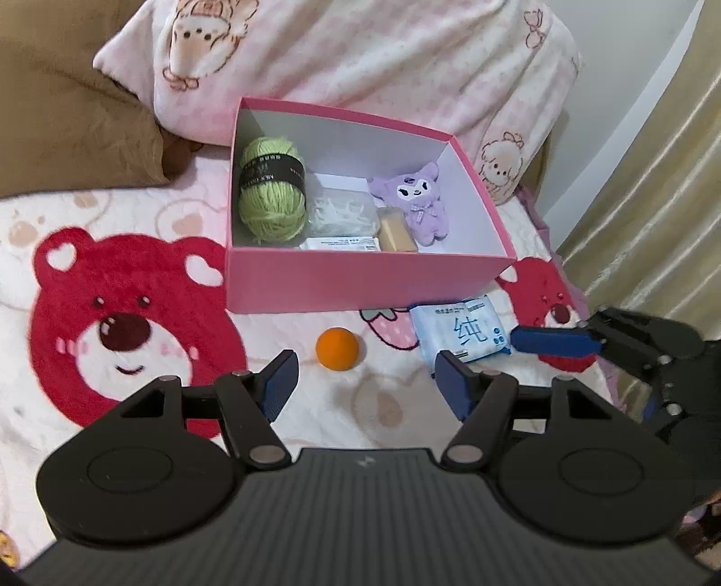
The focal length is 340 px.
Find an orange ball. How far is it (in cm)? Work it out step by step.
Position in the image: (337, 348)
Endpoints: (315, 349), (358, 349)
Size in pixels = 358 - 315 = 43 px
Physical size ≈ 3.9 cm
Distance from the camera = focal length * physical size / size in pixels = 340 * 3.9 / 43 = 30.8 cm
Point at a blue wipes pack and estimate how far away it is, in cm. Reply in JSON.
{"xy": [459, 332], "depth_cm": 37.8}
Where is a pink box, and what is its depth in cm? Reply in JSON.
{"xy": [360, 281], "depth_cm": 30.1}
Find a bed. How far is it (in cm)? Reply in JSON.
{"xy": [134, 216], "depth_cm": 30.6}
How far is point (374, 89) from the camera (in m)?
0.384
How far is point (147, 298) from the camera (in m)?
0.273
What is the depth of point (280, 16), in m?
0.272
